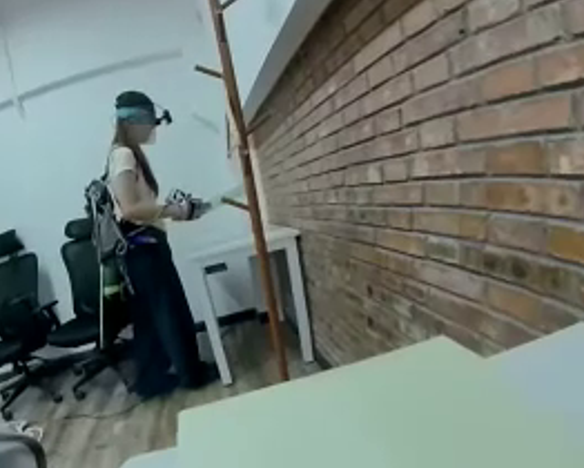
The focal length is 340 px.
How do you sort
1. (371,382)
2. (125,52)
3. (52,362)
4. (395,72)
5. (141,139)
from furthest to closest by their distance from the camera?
1. (125,52)
2. (52,362)
3. (141,139)
4. (395,72)
5. (371,382)

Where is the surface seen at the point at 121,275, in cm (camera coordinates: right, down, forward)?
(-82.7, 16.8, 151.4)

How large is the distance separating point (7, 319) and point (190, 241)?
141.1cm

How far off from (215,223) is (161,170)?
0.551 meters

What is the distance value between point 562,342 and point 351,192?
80.9cm

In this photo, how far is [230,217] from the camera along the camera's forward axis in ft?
8.327

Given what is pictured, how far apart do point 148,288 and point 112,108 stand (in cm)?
153.4

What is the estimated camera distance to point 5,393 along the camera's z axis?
5.509ft

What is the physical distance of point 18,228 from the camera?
6.900 feet

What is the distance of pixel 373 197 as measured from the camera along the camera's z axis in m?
0.960

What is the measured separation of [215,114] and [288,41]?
1550 mm

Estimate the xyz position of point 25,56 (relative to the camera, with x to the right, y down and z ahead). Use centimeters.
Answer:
(-187.0, -146.3, 207.4)

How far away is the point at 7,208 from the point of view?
6.817 ft

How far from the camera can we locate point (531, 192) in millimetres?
474

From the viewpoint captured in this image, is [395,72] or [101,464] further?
[101,464]

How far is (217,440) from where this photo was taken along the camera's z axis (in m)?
0.186

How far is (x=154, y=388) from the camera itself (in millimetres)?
1670

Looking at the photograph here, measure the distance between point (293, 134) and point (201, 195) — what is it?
1151 millimetres

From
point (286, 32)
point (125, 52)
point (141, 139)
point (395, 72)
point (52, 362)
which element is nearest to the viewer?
point (395, 72)

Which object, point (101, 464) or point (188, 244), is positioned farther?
point (188, 244)

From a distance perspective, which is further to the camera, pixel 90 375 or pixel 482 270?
pixel 90 375

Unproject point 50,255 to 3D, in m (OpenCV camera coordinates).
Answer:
(-1.783, 0.060, 2.165)

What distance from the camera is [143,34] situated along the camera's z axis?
7.635 feet
